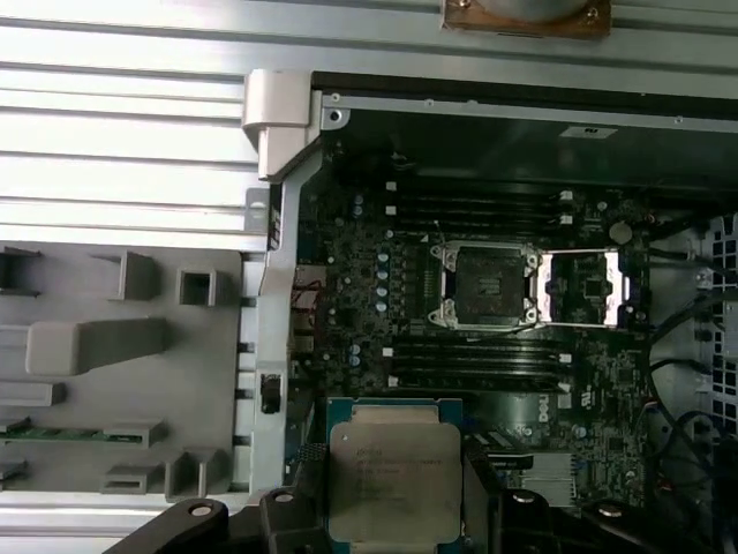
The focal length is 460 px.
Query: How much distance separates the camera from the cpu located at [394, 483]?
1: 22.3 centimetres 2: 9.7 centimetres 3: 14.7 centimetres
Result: 3
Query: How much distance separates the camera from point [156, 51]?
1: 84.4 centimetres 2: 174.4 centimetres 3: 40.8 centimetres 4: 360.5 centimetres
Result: 3
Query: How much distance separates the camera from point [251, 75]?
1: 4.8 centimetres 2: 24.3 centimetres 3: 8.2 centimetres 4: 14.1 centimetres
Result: 2
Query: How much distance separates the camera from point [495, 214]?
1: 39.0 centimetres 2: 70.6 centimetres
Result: 1
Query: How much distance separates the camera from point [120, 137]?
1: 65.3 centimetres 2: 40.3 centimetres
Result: 2
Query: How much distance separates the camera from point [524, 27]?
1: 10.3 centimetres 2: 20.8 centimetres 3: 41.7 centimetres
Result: 3
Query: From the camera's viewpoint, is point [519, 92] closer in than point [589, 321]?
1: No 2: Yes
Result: 2
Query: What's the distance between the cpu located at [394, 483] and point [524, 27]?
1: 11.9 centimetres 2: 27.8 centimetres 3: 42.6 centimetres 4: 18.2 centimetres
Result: 3
